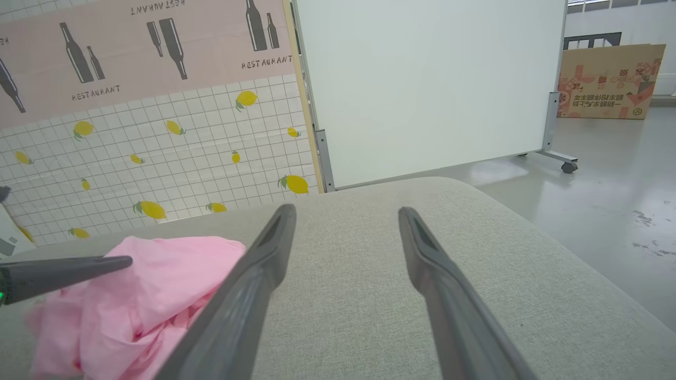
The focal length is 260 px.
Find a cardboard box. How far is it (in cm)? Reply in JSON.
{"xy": [607, 79], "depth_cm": 164.8}
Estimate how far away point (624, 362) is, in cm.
19.2
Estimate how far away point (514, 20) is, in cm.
102.8
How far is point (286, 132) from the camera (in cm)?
97.4
